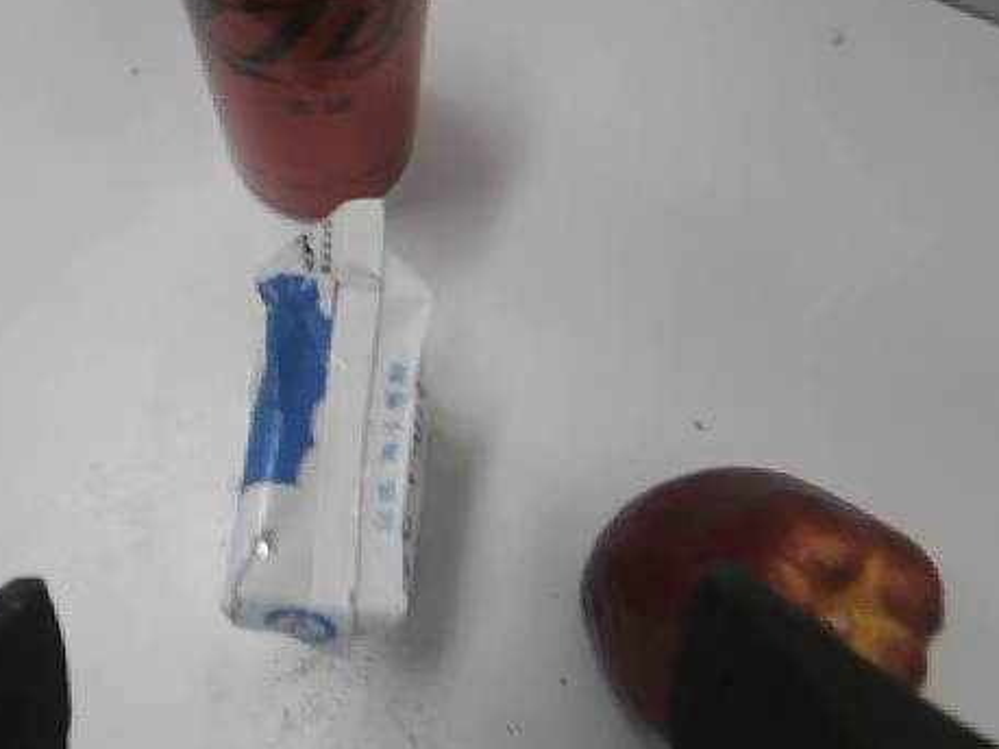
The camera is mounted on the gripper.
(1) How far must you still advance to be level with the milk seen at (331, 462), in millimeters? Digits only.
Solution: 56
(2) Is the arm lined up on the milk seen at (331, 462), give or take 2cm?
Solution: Yes.
